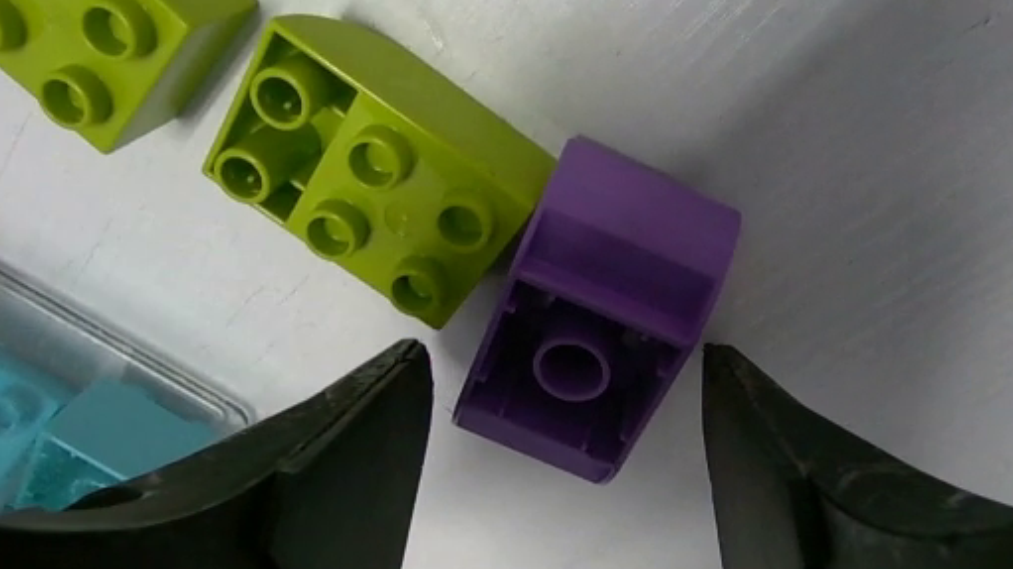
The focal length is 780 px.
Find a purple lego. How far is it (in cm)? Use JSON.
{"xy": [621, 260], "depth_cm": 12.4}
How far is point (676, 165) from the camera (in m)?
0.133
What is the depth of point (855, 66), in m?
0.119
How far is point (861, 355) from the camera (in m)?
0.146
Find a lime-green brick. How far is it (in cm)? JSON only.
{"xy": [106, 12], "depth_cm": 11.5}
